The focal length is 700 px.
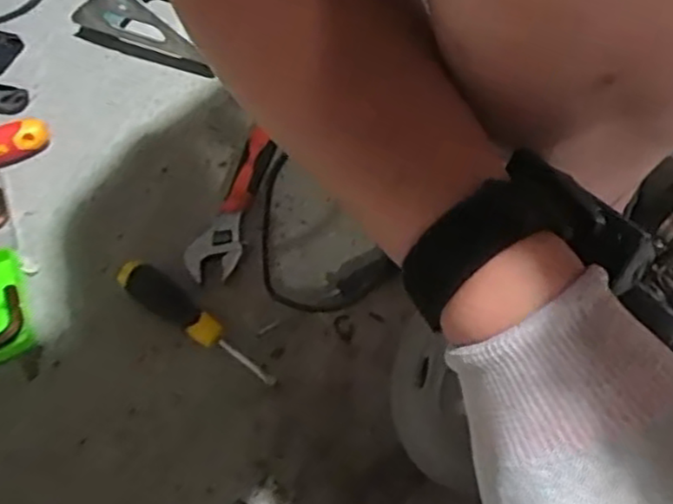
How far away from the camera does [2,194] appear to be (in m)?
0.682

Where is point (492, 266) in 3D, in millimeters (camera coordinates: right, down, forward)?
(50, 5, 218)

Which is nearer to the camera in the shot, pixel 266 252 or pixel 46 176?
pixel 266 252

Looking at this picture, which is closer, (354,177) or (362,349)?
(354,177)

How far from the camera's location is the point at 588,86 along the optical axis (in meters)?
0.226

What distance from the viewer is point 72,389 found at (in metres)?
0.588

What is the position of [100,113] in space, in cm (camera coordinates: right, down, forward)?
(-23.6, -14.1, 72.2)

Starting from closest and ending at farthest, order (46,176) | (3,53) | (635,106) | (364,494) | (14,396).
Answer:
(635,106) < (364,494) < (14,396) < (46,176) < (3,53)

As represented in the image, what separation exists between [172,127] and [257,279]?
0.205 meters

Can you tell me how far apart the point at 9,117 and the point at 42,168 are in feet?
0.211

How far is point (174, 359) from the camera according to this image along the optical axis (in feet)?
1.944

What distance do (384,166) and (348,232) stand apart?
39.0cm

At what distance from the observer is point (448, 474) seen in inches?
18.90

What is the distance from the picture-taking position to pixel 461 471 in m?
0.474

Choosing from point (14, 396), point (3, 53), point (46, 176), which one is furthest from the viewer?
point (3, 53)

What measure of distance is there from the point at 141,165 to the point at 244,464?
0.300 m

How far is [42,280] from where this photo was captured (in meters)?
0.621

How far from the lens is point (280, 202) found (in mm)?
644

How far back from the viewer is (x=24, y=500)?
0.546m

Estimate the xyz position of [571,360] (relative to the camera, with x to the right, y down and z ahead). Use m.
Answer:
(0.070, 0.032, 0.206)

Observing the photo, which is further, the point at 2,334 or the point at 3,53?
the point at 3,53

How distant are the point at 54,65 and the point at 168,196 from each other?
0.778ft

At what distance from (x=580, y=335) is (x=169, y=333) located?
0.444 m
